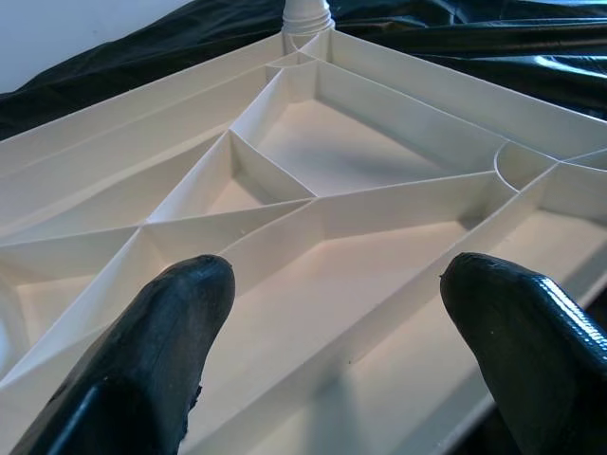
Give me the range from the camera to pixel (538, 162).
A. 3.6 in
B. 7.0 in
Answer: B.
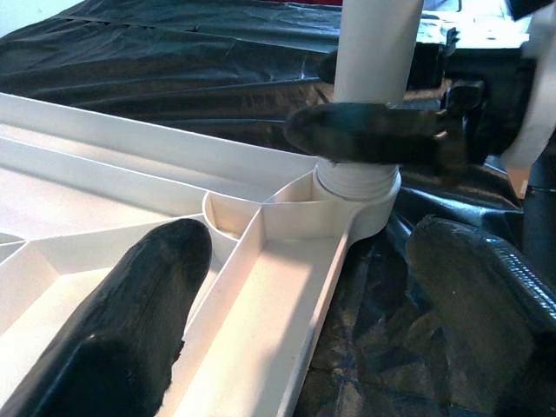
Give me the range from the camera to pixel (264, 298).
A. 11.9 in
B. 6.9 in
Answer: B.
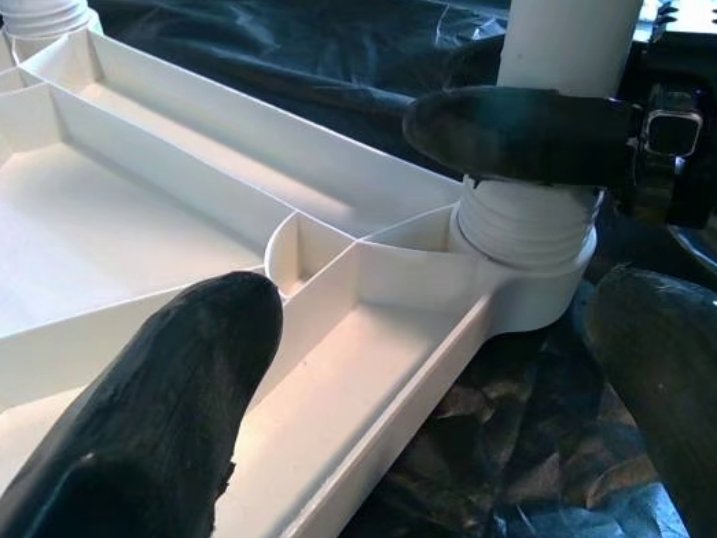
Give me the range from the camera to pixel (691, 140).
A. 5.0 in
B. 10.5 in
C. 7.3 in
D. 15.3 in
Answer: A.
